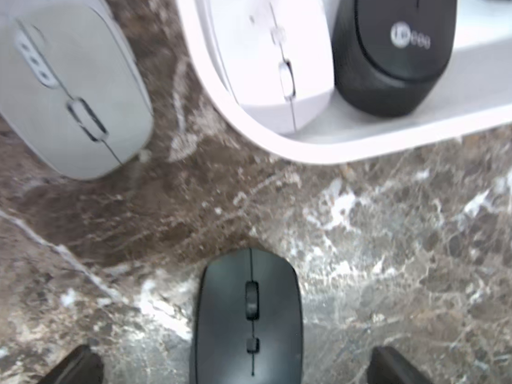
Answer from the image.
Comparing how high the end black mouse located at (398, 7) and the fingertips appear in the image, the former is higher.
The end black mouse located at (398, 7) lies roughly 167 mm from the fingertips.
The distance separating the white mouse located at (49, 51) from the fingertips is 130 mm.
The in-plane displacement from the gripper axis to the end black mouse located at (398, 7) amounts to 82 mm to the right and 94 mm up.
